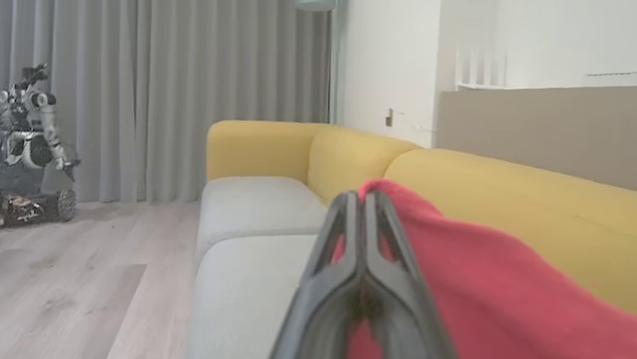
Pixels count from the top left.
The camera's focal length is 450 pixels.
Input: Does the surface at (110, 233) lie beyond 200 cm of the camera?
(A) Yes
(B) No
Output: A
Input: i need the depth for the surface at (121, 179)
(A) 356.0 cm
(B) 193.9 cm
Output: A
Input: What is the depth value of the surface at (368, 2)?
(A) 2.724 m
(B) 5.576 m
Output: A
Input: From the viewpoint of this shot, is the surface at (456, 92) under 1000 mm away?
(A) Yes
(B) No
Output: B
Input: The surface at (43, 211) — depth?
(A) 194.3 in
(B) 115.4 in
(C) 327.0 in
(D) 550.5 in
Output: B
